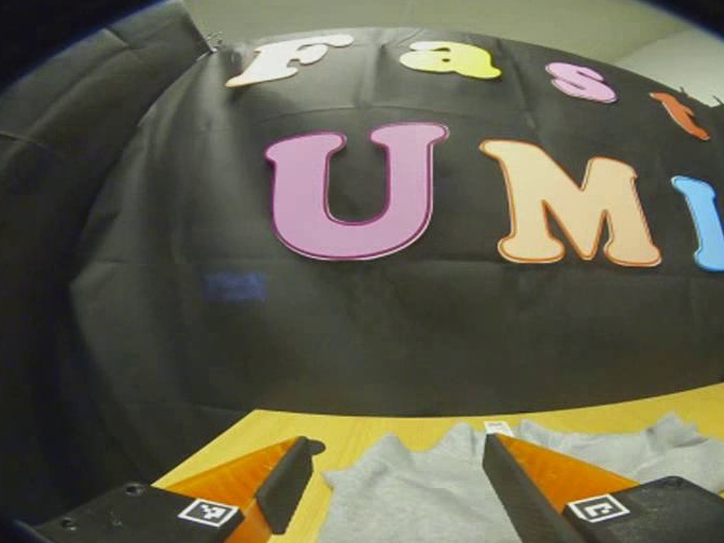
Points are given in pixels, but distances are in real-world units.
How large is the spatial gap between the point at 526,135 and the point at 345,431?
2.131 ft

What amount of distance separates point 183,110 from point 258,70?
0.170 metres

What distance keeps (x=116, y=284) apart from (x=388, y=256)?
0.479m

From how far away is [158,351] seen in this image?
511mm

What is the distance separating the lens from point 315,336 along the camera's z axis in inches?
20.52

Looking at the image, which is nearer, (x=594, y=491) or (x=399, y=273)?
(x=594, y=491)

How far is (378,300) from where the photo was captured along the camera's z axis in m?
0.515

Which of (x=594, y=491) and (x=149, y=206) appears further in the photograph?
(x=149, y=206)

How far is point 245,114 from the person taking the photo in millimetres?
552

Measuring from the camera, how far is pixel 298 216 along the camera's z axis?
1.702 ft

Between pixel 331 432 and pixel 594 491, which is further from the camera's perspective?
pixel 331 432

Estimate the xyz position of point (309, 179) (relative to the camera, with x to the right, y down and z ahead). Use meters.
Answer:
(-0.084, -0.166, 0.523)

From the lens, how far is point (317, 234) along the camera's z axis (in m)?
0.516

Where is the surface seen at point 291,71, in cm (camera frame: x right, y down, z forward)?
(-14.7, -44.6, 55.9)

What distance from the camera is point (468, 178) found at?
1.696ft

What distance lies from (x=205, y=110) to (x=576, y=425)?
0.937 meters

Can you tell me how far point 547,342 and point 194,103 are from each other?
83.2 centimetres

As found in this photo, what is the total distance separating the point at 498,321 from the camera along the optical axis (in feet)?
1.659

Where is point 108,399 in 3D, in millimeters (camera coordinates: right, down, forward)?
(-491, 245, 479)

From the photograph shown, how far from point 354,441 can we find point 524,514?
0.436 meters

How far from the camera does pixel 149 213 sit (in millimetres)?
535
